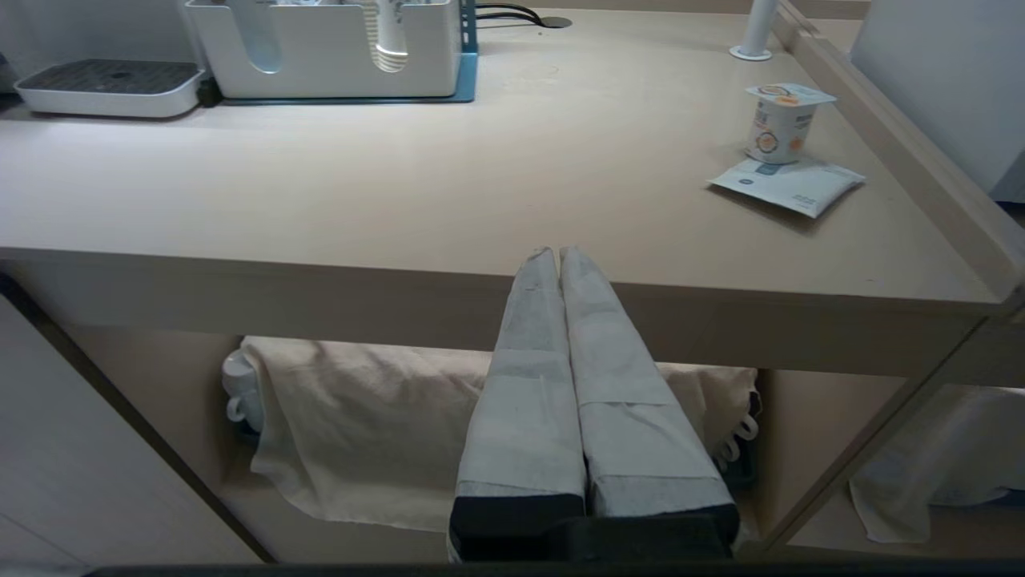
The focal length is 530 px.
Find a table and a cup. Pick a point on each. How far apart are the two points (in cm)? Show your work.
Table: pixel (320, 207), depth ≈ 45.9 cm
Cup: pixel (781, 121), depth ≈ 47.8 cm
Difference across the image ≈ 42.2 cm
Depth difference = 47.8 − 45.9 = 1.9 cm
Total distance = √(difference across the image² + depth difference²) = √(42.2² + 1.9²) = 42.2 cm
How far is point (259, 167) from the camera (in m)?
0.51
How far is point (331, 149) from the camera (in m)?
0.53
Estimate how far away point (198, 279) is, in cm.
42.7
